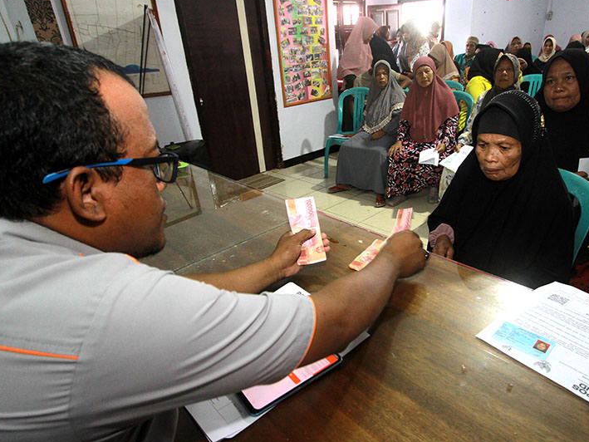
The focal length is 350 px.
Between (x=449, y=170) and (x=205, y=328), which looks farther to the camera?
(x=449, y=170)

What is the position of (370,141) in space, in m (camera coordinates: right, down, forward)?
(0.89, -0.92, 3.98)

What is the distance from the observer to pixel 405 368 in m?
0.73

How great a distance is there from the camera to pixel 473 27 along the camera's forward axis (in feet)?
24.4

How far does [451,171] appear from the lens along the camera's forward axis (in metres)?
2.74

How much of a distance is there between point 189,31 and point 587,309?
13.2 feet

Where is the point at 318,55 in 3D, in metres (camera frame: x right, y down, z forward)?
(0.34, -2.30, 4.80)

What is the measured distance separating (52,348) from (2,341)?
0.06 metres

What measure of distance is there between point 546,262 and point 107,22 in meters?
3.69

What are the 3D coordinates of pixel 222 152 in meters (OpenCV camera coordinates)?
(-0.88, -0.85, 4.35)

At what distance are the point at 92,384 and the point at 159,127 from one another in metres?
3.60

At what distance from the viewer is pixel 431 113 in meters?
3.46

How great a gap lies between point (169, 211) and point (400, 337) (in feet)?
4.37

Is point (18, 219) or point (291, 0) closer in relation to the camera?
point (18, 219)

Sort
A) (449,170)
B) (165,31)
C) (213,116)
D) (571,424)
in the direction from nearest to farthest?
1. (571,424)
2. (449,170)
3. (165,31)
4. (213,116)

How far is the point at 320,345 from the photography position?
0.58 meters

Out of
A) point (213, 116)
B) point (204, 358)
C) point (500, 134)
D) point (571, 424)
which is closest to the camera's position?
point (204, 358)

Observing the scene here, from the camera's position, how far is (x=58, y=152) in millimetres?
523

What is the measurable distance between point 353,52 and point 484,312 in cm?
544

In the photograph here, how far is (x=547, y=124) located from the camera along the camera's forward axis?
2115 millimetres

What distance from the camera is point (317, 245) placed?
3.87 feet

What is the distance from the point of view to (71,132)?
0.52 meters

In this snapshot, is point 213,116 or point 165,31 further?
point 213,116
